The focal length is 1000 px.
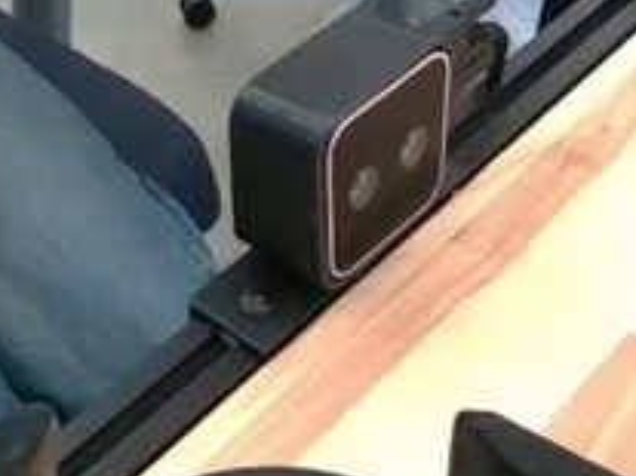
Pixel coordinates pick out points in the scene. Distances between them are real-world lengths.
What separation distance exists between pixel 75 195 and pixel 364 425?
427 mm

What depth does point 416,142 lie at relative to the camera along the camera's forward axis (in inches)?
9.14

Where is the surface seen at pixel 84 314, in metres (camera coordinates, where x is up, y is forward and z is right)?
(-0.045, 0.568, -0.137)

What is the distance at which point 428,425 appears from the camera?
218 millimetres

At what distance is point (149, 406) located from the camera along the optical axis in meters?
0.220

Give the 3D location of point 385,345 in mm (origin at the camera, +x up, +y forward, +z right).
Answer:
(-25, 234, 14)

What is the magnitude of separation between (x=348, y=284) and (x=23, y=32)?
621mm

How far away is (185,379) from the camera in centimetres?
22.6

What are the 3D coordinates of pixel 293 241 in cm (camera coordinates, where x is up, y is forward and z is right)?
(-0.1, 22.4, -0.6)

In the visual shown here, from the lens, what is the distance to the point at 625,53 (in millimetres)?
312

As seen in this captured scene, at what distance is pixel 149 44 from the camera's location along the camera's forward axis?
172.8 centimetres

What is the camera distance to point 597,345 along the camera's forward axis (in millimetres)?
235

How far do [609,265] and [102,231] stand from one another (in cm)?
39.6

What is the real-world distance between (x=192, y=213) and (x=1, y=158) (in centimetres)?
14.9

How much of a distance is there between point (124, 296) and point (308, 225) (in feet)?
1.230

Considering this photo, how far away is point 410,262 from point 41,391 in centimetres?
37.2

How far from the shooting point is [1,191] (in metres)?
0.597

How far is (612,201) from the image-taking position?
0.268 metres
